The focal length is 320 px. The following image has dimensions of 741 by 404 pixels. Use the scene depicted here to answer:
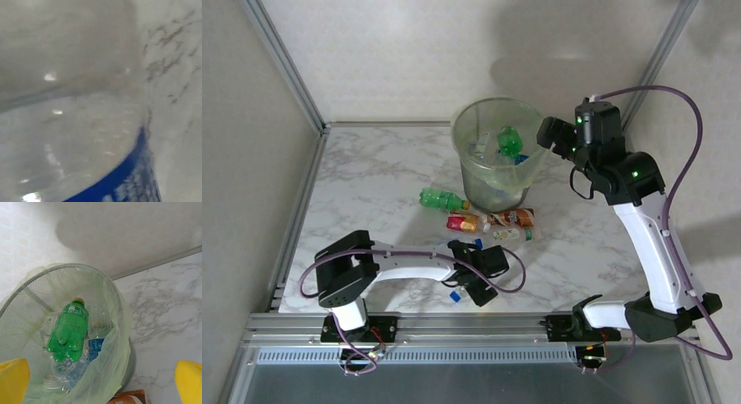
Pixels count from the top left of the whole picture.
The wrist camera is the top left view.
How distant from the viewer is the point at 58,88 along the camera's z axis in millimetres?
99

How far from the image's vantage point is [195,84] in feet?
0.317

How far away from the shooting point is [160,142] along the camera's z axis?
0.103 m

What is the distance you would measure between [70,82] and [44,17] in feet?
0.070

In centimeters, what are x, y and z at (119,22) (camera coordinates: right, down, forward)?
(0.5, -2.3, 9.3)

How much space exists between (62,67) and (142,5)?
30mm

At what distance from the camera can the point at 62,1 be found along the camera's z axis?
0.093m

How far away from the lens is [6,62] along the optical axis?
0.323 ft

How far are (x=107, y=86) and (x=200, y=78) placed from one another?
0.028 m

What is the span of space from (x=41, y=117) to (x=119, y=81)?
27 mm

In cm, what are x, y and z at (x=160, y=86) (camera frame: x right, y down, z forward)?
(1.8, -0.4, 9.8)

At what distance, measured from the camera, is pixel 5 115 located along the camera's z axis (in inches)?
3.99

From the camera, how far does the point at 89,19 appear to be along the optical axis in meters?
0.093

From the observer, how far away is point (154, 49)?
0.310 feet
